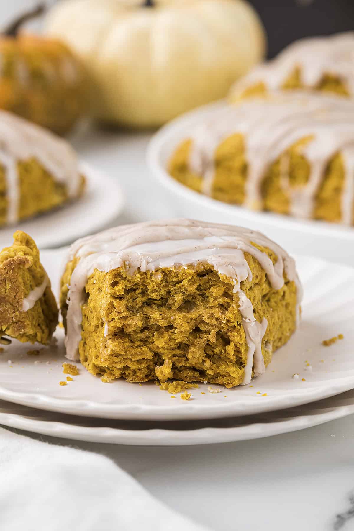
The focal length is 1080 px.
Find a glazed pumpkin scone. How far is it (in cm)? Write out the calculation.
Location: (177, 302)
Endpoints: (60, 304), (300, 300)
Span in the image = sqrt((300 - 60)^2 + (304 - 300)^2) = 240 px
Actual span ≈ 8.0 cm
Depth = focal length * actual span / span in the image = 1080 * 8.0 / 240 = 36.0 cm
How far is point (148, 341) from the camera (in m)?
0.364
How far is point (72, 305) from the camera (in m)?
0.374
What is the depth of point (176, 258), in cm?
35.6
